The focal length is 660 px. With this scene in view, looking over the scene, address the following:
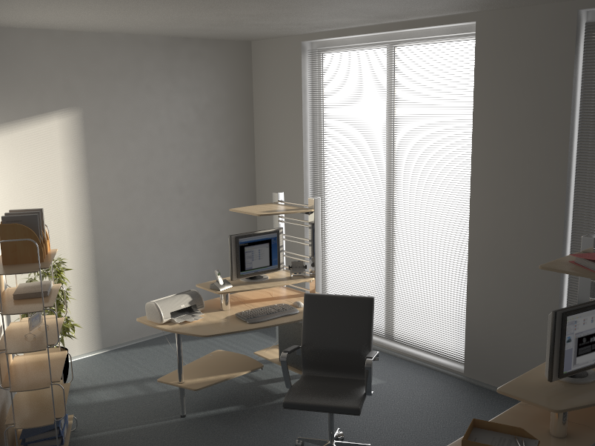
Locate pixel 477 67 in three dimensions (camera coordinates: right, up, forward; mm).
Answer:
(1392, 1205, 5091)

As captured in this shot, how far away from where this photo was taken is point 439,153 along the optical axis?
18.7ft

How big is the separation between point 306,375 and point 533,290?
1.88 metres

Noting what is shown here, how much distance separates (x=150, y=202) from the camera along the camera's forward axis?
6.53m

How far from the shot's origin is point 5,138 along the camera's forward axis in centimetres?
555

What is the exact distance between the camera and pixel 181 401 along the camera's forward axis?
497 cm

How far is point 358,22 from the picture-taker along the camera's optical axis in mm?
5548

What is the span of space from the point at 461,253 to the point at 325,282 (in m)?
1.68

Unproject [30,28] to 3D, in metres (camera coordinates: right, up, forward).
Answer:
(-2.25, 1.63, 5.58)

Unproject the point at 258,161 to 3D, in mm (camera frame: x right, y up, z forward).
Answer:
(-426, 675, 7288)

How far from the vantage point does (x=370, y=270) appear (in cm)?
649

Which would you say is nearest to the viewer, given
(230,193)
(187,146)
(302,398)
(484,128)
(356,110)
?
(302,398)

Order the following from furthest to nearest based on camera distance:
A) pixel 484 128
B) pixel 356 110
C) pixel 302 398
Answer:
pixel 356 110 > pixel 484 128 > pixel 302 398

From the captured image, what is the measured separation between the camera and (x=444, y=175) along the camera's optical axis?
5.52 m

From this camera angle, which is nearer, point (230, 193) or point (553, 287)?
point (553, 287)

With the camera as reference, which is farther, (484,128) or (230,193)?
(230,193)

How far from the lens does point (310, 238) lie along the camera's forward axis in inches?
217

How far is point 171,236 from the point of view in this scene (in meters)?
6.74

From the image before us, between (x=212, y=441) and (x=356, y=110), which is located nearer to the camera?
(x=212, y=441)

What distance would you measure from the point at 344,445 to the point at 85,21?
374cm

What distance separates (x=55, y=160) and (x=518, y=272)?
4.04m

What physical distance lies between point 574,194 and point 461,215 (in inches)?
38.4

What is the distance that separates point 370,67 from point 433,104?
89 centimetres
